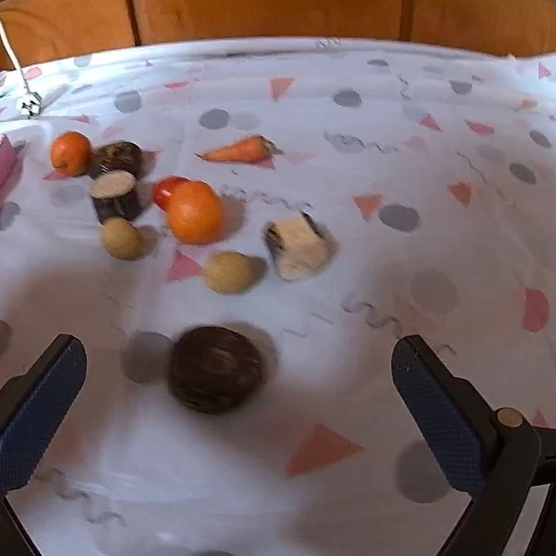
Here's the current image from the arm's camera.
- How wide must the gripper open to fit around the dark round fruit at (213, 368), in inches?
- Approximately 1.6 inches.
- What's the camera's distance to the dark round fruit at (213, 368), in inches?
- I'd estimate 6.0 inches.
